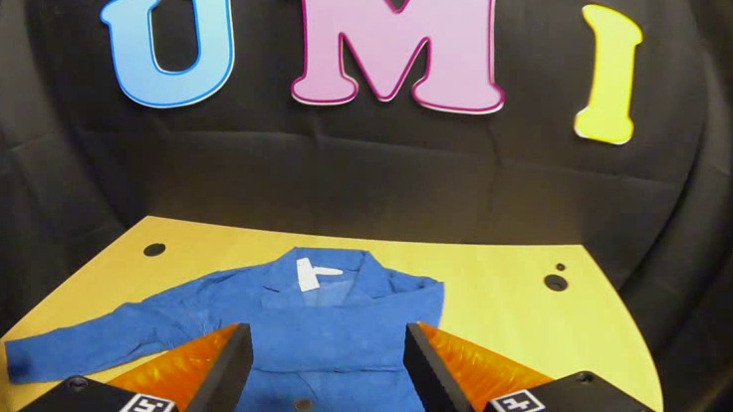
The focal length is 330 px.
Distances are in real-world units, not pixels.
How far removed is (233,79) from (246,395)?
1.930ft

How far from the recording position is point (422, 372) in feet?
0.389

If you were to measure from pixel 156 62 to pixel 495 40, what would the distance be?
24.56 inches

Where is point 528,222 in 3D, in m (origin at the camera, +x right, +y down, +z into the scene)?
(0.361, 0.043, 0.647)

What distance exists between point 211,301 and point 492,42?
0.686 metres

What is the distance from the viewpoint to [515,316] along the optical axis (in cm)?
48.3

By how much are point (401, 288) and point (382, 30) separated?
1.625 feet

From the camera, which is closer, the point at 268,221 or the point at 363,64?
the point at 363,64

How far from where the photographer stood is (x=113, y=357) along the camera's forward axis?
30.6 cm

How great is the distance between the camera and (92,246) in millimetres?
666

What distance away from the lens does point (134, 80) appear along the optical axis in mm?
470

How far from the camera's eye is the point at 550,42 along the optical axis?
0.427 metres

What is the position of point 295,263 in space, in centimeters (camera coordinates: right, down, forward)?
(-13.8, 12.9, 61.1)

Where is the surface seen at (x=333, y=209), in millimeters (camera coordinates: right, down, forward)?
(-70, 9, 674)

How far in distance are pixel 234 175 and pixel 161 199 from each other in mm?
227

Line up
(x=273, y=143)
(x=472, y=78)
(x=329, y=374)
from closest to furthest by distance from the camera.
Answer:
(x=329, y=374) < (x=472, y=78) < (x=273, y=143)

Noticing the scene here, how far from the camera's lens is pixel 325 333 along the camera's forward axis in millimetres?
442

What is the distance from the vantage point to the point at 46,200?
21.26 inches

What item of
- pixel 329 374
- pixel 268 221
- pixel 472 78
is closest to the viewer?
pixel 329 374

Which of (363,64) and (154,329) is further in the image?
(363,64)

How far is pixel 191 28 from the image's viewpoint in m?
0.439

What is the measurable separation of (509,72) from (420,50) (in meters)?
0.161

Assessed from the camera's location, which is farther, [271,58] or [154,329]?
[271,58]
